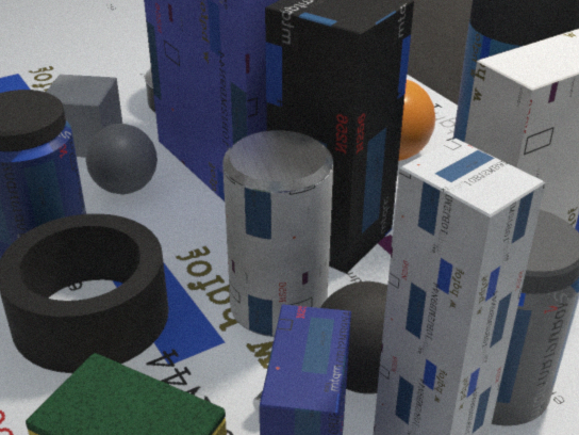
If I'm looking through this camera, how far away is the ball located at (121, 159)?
Approximately 24.9 inches

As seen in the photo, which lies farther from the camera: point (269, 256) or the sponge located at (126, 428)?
Point (269, 256)

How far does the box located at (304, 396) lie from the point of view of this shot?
Approximately 14.9 inches

